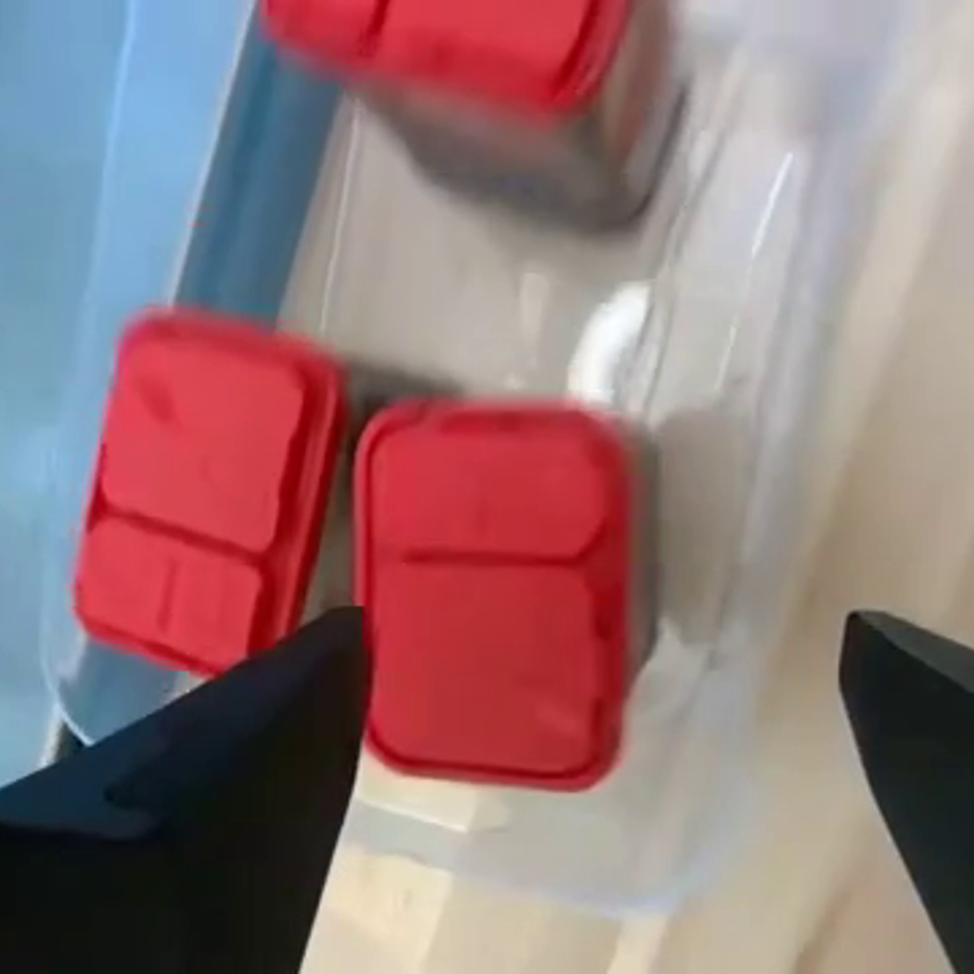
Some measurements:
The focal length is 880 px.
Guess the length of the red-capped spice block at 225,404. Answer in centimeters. 6.1 centimeters.
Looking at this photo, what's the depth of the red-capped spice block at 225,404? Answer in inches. Depth: 5.8 inches.
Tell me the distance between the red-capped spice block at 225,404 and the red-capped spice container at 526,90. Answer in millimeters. approx 70 millimeters
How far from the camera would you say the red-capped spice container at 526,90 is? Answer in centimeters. 13.4 centimeters.
